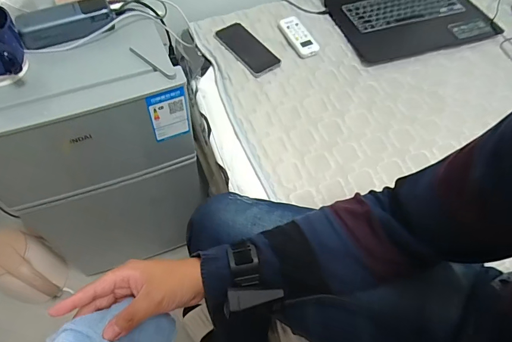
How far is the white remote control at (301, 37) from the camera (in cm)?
80.2
